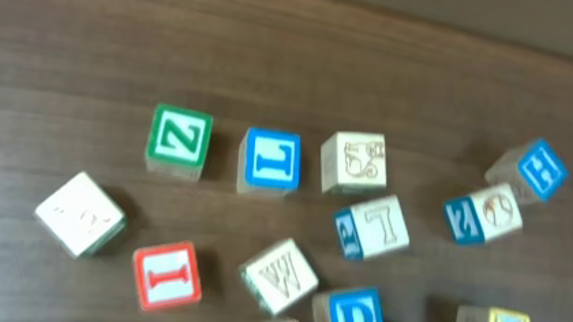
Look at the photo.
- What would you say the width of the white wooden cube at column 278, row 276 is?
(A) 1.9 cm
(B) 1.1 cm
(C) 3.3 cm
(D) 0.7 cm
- (C) 3.3 cm
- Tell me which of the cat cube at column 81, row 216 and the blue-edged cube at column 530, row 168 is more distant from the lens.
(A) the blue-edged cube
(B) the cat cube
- (A) the blue-edged cube
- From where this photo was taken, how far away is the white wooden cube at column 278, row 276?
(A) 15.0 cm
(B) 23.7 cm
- (B) 23.7 cm
